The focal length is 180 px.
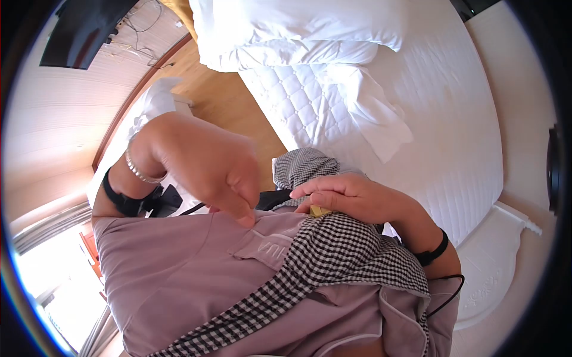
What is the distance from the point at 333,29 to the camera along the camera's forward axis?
1.246ft

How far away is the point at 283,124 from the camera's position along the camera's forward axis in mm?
693

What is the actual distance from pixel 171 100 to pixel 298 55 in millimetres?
804

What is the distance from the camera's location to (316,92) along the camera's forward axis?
25.68 inches

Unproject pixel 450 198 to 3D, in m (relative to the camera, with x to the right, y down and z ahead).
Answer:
(0.959, 0.166, 0.706)

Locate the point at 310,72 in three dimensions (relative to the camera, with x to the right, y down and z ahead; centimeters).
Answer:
(10.2, -37.5, 62.4)

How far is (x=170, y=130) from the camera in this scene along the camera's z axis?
0.122 meters

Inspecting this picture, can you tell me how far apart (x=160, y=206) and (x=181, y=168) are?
0.122 meters

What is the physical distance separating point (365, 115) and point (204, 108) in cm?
123.9

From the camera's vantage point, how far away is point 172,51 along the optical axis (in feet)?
3.869

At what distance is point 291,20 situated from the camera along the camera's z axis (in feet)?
1.140

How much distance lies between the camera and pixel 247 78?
0.636 metres

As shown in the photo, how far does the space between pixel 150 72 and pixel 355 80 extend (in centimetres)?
175.2

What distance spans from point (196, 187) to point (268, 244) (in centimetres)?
8.1

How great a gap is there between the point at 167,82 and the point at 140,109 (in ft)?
0.796

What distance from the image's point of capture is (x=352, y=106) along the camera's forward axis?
654 mm

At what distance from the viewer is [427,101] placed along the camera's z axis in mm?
621

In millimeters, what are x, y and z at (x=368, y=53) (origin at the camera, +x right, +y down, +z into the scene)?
(307, -420, 507)
